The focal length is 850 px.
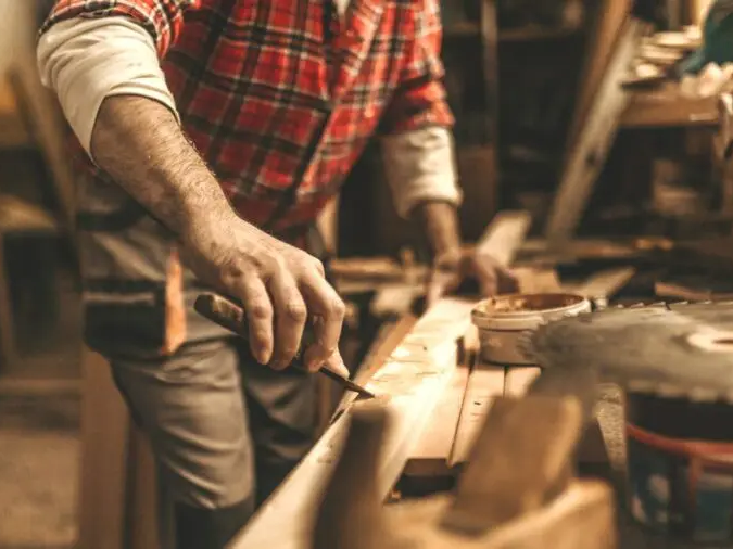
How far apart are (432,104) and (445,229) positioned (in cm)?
32

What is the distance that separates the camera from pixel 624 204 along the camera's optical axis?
4.50 meters

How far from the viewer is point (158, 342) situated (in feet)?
5.47

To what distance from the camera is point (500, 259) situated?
7.30 ft

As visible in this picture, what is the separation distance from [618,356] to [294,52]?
41.0 inches

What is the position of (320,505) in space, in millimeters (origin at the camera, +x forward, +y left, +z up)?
(623, 33, -169)

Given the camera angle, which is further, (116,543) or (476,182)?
(476,182)

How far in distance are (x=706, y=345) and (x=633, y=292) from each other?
44.4 inches

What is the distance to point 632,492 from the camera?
0.82 meters

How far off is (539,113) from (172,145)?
4.24m

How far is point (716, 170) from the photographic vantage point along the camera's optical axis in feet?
10.3

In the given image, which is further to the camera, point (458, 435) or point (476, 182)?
point (476, 182)

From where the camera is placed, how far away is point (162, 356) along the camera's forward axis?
1.68 metres

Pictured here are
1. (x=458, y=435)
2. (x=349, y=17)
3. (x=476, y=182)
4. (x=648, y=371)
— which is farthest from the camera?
(x=476, y=182)

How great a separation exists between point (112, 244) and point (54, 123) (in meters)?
3.74

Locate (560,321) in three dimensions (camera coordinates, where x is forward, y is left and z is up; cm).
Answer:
(100, -23, -6)

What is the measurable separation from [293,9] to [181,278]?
60 centimetres

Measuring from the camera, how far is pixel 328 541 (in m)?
0.60

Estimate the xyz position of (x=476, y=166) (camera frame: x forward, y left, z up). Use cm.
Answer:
(403, -52, 51)

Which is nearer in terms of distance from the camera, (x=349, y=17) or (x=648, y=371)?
(x=648, y=371)

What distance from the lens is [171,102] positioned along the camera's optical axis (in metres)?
1.23

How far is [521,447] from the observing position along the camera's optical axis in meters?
0.64

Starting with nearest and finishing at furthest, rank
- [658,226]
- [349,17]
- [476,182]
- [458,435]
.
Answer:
[458,435] → [349,17] → [658,226] → [476,182]
